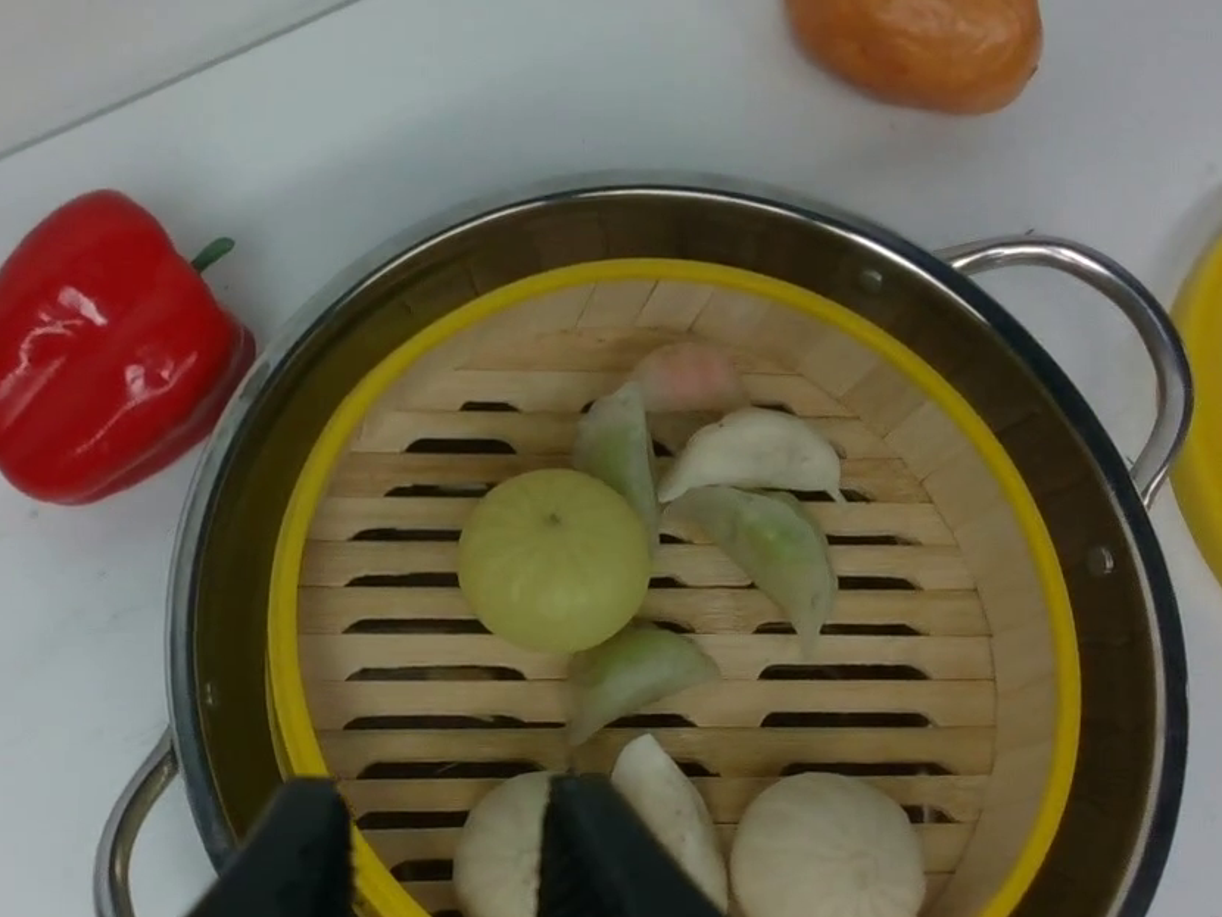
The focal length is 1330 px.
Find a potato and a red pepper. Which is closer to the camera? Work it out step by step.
Potato: at (941, 52), depth ~ 44.8 cm
Red pepper: at (103, 365), depth ~ 38.5 cm
Compare the depths: 38.5 < 44.8
Answer: red pepper
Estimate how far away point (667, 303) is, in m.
0.398
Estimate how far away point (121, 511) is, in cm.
43.7
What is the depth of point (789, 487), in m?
0.393
